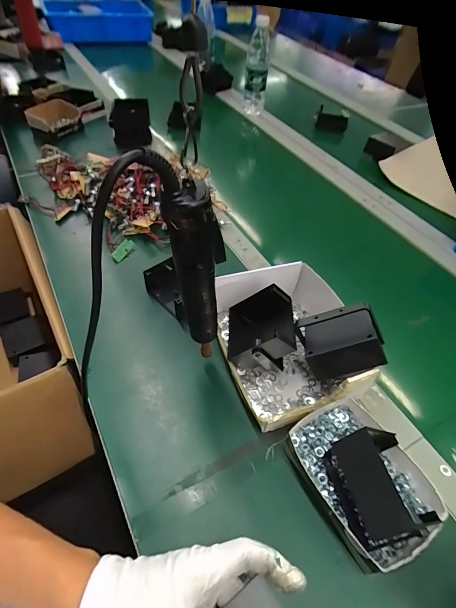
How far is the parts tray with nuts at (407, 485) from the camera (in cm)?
36.8
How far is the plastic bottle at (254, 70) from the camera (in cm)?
98.0
